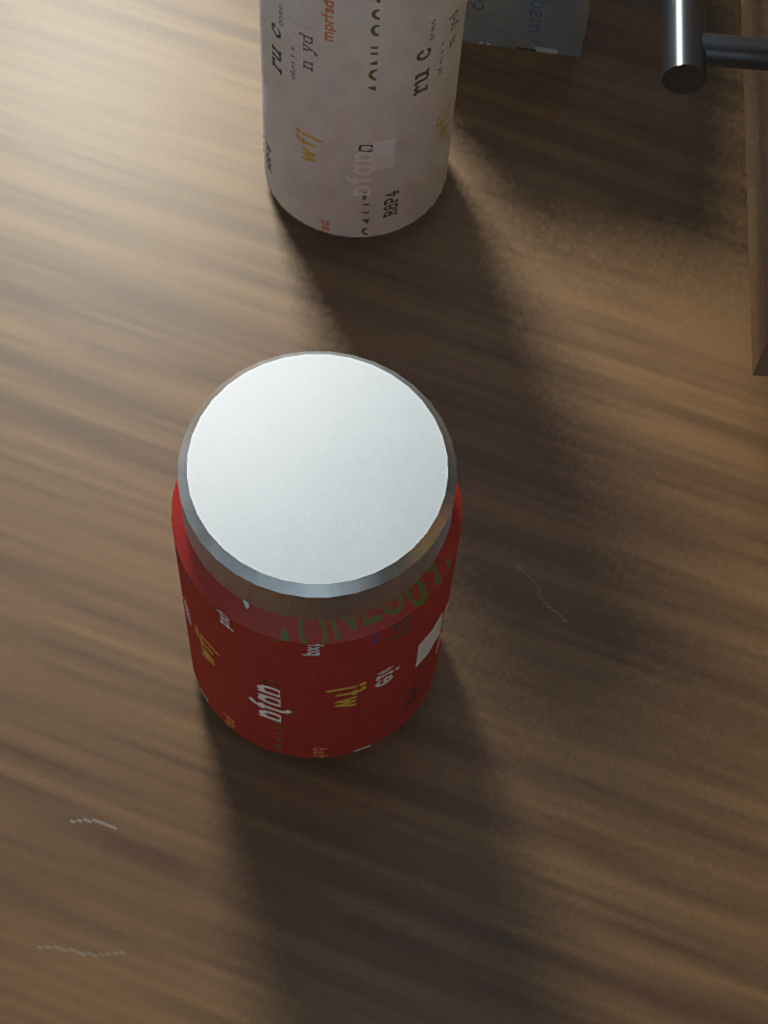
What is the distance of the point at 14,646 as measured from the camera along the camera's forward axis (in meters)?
0.449

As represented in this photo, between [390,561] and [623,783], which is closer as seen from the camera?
[390,561]

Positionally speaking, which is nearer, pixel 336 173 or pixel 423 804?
pixel 423 804

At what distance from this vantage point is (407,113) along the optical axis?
460mm

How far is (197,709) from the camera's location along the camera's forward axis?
0.443m

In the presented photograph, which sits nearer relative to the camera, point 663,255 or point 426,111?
point 426,111

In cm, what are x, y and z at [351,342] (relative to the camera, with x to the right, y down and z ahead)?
(-0.9, -4.7, 49.4)

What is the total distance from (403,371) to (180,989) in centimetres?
17.6

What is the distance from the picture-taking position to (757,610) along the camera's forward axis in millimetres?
462

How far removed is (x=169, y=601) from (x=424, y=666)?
77 millimetres

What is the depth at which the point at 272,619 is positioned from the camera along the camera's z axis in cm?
36.8

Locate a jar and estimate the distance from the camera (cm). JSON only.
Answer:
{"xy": [316, 550], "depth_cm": 35.6}

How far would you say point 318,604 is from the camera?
14.04 inches

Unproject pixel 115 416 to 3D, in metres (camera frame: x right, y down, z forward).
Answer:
(-0.072, -0.026, 0.480)

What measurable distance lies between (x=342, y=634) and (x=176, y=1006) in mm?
106

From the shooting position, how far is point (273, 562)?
1.163 ft

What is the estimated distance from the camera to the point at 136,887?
1.386 feet

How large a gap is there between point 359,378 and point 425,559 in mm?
42
